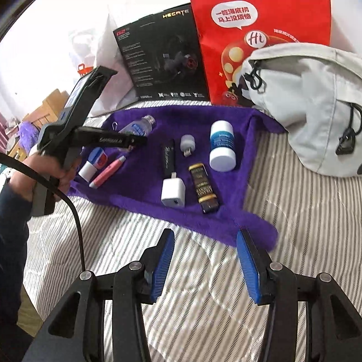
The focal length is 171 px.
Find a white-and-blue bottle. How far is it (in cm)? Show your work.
Pixel: (222, 146)
Endpoints: (210, 146), (234, 146)
Span in the image = 234 - 210 = 24 px
Actual span ≈ 3.2 cm
Depth = focal length * actual span / span in the image = 171 * 3.2 / 24 = 22.8 cm
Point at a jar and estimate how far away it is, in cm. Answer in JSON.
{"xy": [138, 127], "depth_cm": 26.7}
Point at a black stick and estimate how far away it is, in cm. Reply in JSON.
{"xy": [169, 160], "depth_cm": 25.6}
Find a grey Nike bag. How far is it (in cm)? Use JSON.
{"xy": [341, 112], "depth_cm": 13.0}
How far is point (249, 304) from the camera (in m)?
0.15
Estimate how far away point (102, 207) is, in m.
0.25
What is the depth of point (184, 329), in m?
0.14
